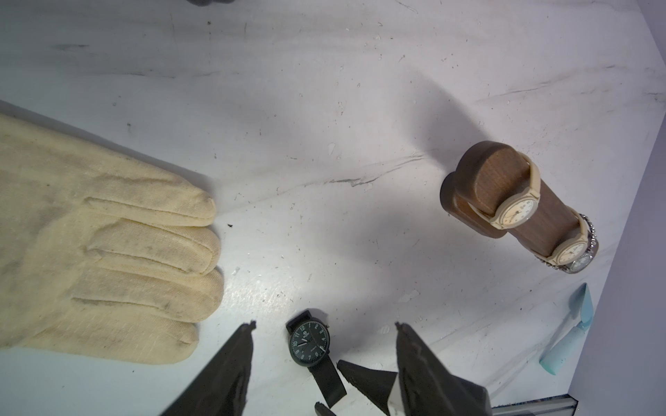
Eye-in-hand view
How far forward is the watch at 308,340, measured from the fingertips along where the gripper points? Answer in metres. -> Around 0.083 meters.
The watch at 308,340 is the target. How far do I shift sideways and vertically to align? Answer in metres. -> 0.018 meters left / 0.122 meters down.
